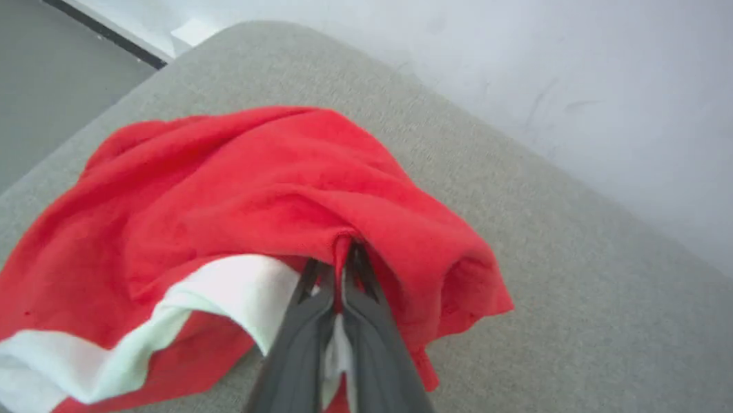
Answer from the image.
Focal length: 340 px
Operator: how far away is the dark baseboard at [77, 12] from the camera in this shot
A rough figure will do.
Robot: approximately 0.77 m
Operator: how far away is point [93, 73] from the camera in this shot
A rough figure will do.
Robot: approximately 0.73 m
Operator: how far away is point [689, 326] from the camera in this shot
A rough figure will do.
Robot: approximately 0.28 m
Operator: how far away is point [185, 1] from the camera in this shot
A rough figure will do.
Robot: approximately 0.54 m
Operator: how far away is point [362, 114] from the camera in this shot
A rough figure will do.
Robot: approximately 0.30 m
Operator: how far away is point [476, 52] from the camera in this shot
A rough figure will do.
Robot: approximately 0.37 m
